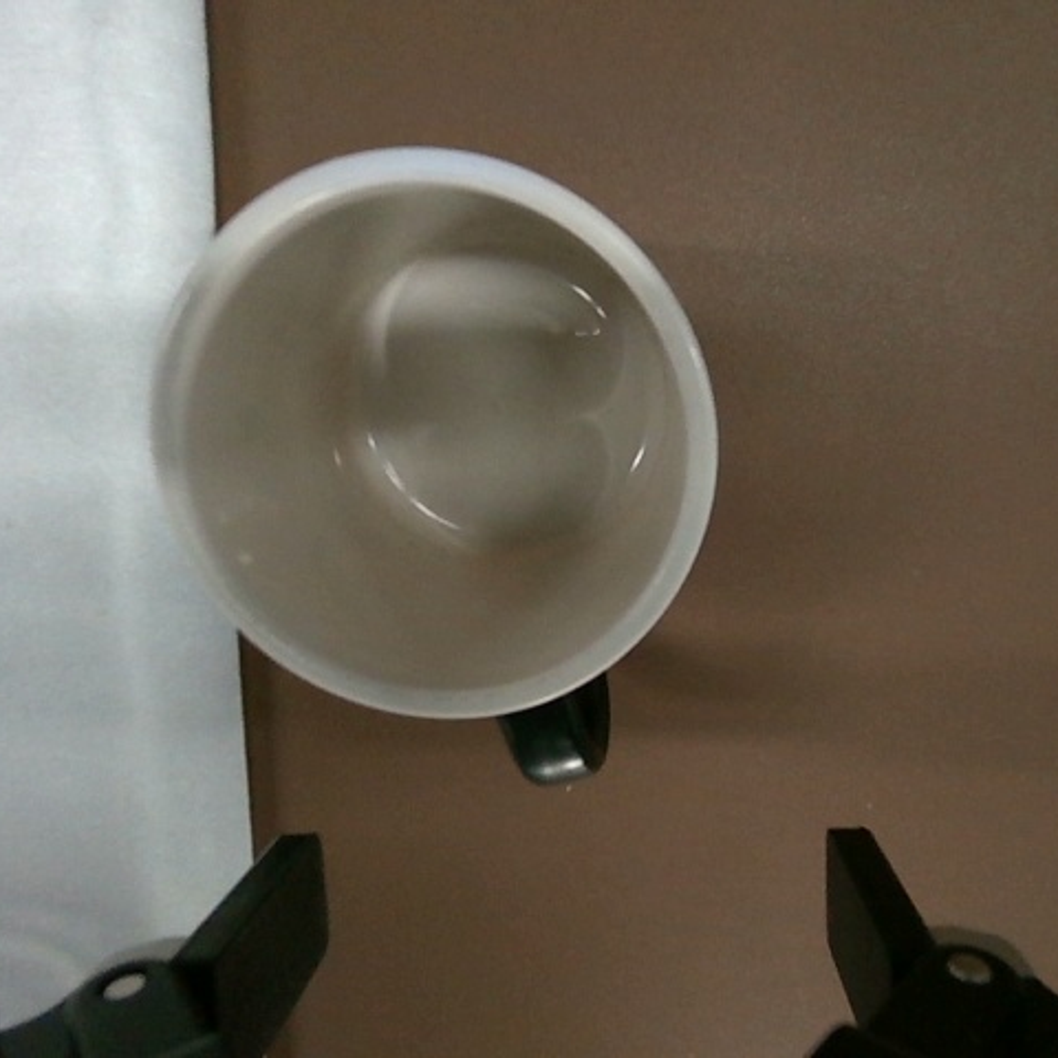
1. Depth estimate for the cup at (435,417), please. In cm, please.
The cup at (435,417) sits about 22.3 cm away.
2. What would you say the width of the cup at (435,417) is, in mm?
Best guess: 107 mm.
